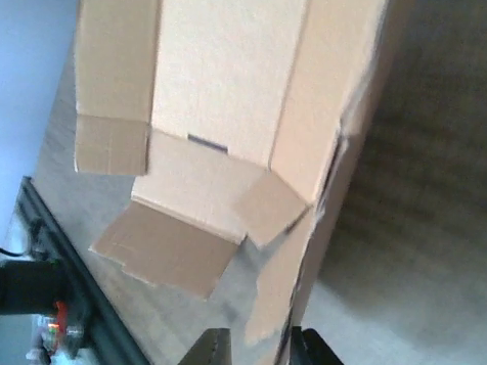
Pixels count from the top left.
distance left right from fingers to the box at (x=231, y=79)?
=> The lateral offset of the box at (x=231, y=79) from the gripper fingertips is 17 mm to the left.
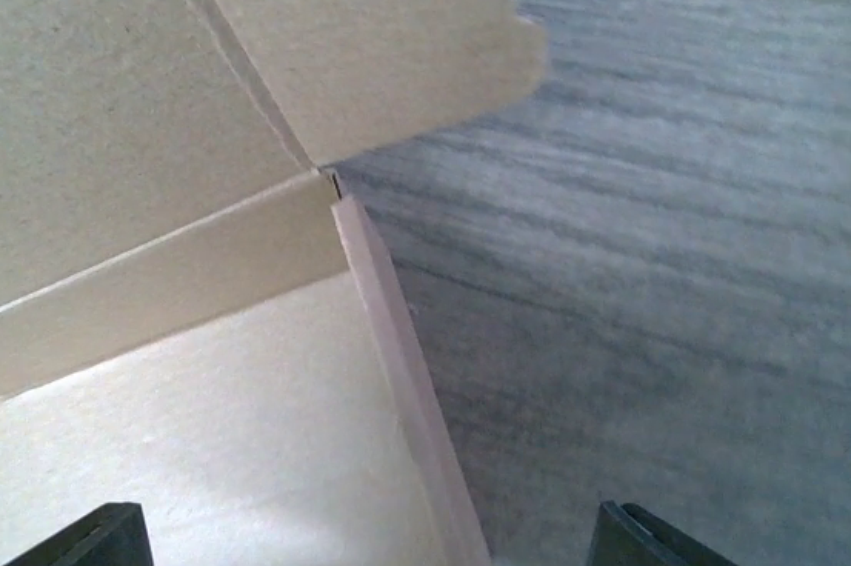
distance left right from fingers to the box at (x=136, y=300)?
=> The lateral offset of the box at (x=136, y=300) from the gripper fingertips is 59 mm to the left.
